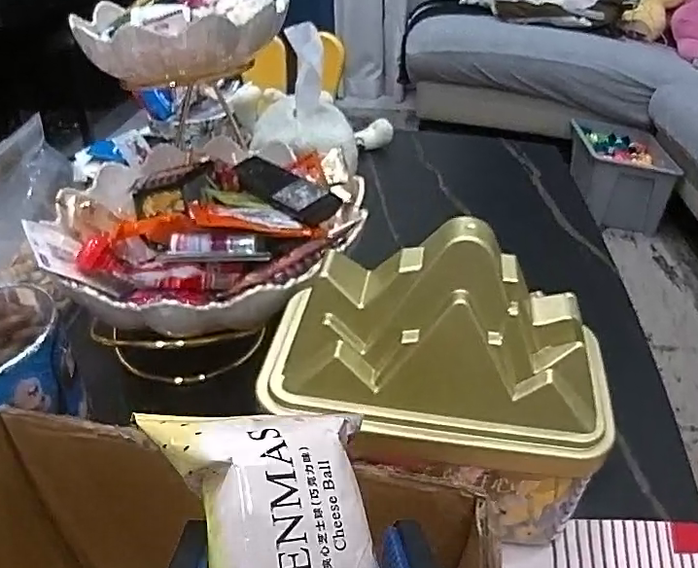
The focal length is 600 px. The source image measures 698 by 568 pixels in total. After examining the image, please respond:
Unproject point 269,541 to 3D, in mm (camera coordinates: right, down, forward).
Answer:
(-13, 42, 92)

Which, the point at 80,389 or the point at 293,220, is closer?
the point at 80,389

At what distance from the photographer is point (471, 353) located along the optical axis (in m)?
0.301

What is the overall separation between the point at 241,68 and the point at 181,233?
0.537 ft

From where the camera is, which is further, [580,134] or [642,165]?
[580,134]

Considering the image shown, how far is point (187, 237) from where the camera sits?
432mm

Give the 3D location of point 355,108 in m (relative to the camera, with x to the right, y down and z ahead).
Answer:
(0.032, -0.693, 2.295)

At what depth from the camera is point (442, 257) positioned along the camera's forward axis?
0.301 meters

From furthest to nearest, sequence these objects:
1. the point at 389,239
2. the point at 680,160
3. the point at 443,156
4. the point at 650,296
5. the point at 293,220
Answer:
the point at 680,160
the point at 650,296
the point at 443,156
the point at 389,239
the point at 293,220

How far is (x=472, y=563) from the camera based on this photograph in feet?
0.696

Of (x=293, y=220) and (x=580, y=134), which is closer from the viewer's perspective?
(x=293, y=220)

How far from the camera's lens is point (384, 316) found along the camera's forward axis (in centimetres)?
32.1

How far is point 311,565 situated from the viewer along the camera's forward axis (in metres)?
0.092

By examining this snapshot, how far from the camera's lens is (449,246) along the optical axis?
0.300 m

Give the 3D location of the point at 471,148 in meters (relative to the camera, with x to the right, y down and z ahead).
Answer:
(0.191, -0.215, 0.914)

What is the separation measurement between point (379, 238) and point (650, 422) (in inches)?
13.71

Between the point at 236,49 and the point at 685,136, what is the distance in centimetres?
131.0

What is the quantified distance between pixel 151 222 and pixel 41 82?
1667 mm

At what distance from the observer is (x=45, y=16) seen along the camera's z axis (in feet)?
5.179

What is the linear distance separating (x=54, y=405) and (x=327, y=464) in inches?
11.04

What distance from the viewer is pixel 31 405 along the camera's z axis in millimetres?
307

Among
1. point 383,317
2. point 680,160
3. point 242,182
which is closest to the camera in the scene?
point 383,317

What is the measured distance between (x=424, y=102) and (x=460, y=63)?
0.569ft
